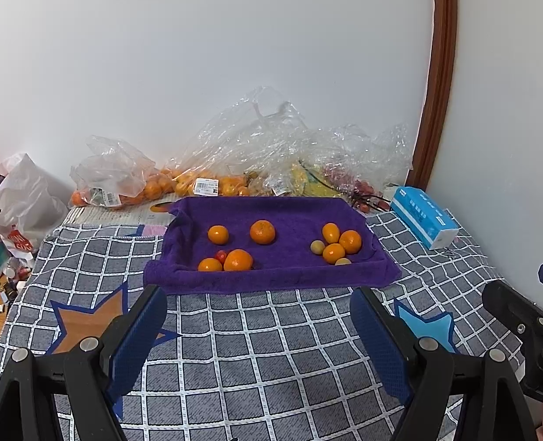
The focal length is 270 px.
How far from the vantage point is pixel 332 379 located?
0.841ft

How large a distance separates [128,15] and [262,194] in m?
0.51

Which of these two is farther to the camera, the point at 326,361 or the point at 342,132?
the point at 342,132

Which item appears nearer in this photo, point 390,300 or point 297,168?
point 390,300

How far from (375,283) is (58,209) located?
700mm

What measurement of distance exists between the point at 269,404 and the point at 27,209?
0.61 metres

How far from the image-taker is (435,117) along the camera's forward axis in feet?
2.17

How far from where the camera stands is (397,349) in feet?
0.23

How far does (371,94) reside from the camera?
630mm

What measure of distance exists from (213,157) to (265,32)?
31.2 centimetres

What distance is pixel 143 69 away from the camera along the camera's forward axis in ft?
1.55

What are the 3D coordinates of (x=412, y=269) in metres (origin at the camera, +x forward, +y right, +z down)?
(0.432, 0.254, 0.087)

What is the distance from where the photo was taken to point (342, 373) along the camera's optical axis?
0.862 feet

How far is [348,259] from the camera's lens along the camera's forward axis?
0.44m

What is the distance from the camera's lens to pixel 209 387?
0.777 ft

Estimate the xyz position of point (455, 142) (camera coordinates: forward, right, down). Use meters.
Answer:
(0.626, 0.536, -0.222)

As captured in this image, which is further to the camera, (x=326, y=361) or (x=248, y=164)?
(x=248, y=164)

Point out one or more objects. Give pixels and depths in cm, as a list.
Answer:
- blue tissue pack [423,221]: 49.4 cm
- purple towel-lined tray [289,276]: 36.5 cm
- small red tomato [221,255]: 39.1 cm
